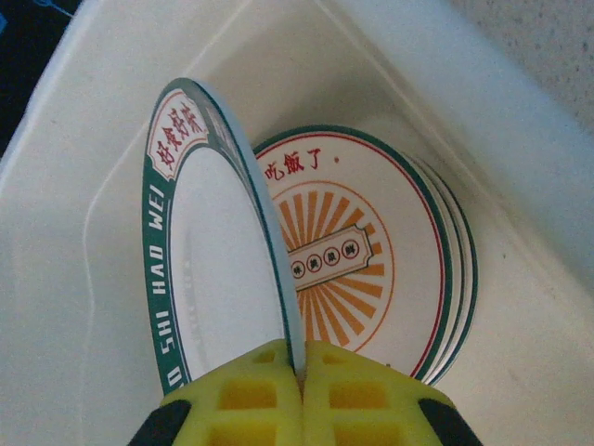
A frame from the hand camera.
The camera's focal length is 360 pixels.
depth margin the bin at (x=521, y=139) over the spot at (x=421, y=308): 3cm
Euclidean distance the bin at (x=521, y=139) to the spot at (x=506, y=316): 10cm
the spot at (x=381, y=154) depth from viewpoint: 20cm
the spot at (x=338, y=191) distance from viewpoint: 22cm
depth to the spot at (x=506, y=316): 20cm
